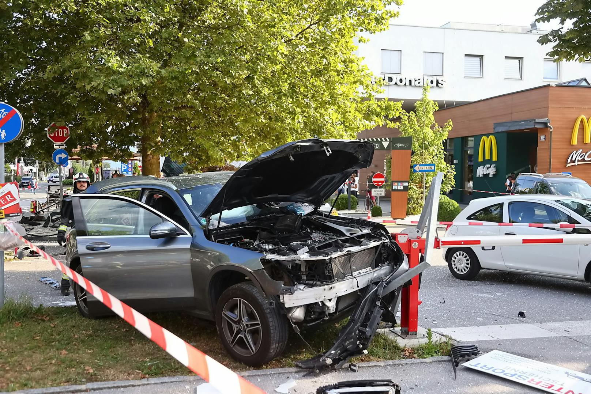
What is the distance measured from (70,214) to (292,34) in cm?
909

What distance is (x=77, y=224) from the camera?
214 inches

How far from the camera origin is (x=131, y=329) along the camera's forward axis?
18.1 ft

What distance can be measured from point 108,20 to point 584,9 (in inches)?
403

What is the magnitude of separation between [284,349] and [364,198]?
34.0 m

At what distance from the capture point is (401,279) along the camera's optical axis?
475 cm

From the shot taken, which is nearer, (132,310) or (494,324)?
(132,310)

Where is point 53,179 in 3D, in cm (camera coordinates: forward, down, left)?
(6531, -236, 3211)

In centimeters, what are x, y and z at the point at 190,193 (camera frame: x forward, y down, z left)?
(533, -3, 114)

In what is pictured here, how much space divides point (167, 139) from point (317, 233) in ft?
34.2

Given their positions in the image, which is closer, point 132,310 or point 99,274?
point 132,310

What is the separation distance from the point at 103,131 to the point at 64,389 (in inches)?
459

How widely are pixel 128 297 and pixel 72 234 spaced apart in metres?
1.41

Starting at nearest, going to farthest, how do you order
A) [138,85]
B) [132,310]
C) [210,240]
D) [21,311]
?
[132,310] → [210,240] → [21,311] → [138,85]

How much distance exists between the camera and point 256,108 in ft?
40.6

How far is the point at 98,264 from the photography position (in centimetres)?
516

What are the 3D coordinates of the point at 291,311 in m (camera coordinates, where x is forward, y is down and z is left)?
(4.16, 0.97, 0.04)

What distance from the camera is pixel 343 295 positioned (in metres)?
4.49

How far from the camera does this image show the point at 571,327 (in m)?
5.84

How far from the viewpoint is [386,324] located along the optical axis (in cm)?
542

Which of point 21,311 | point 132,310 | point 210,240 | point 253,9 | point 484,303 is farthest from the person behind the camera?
point 253,9

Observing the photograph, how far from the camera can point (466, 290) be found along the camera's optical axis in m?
7.80

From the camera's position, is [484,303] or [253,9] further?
[253,9]
